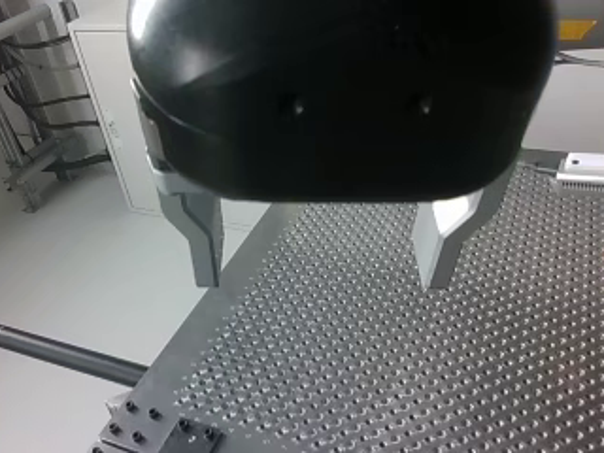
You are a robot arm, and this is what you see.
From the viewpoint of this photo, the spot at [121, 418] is 61 cm away.
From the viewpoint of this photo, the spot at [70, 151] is 240 cm away.
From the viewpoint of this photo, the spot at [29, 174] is 219 cm away.
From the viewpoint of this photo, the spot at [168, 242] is 203 cm away.
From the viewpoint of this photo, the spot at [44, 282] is 191 cm away.
